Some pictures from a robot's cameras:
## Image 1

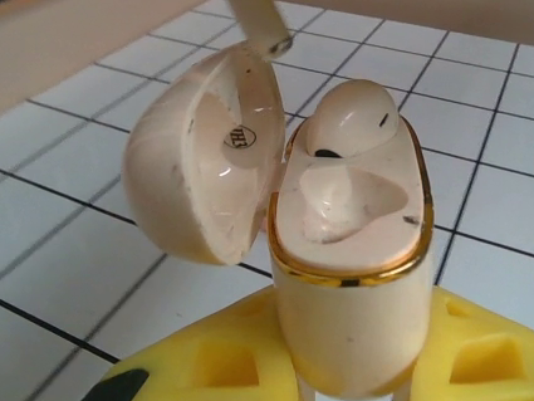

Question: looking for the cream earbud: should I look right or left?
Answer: Right.

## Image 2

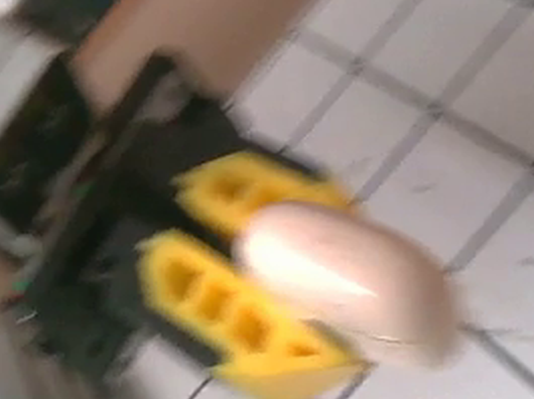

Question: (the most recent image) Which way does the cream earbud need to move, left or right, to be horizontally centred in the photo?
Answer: Left.

